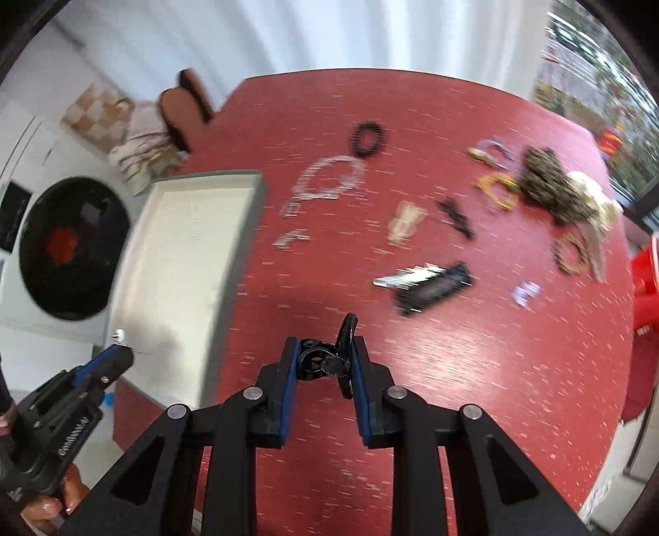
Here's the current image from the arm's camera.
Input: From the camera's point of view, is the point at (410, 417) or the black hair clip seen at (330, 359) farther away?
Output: black hair clip seen at (330, 359)
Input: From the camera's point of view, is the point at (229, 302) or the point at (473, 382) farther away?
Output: point at (229, 302)
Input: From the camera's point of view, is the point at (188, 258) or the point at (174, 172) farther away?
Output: point at (174, 172)
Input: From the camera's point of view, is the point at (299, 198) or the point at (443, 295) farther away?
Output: point at (299, 198)
